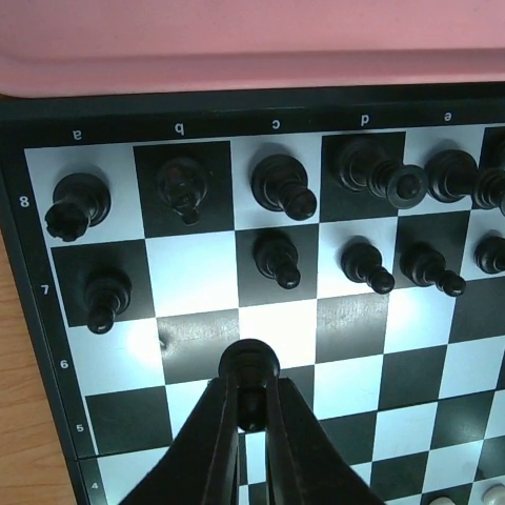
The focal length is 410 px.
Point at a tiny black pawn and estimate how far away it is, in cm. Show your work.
Pixel: (360, 260)
Opposite edges: (349, 279), (381, 262)
Apparent size = √((381 − 349)² + (279 − 262)²) = 36 px
True size ≈ 1.3 cm
Distance = focal length × true size / apparent size = 410 × 1.3 / 36 = 14.8 cm
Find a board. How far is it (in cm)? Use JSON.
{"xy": [448, 397], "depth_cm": 19.8}
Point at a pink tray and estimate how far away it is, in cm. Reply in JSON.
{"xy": [23, 47], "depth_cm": 12.8}
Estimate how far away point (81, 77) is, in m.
0.127
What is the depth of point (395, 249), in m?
0.163
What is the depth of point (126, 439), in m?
0.173
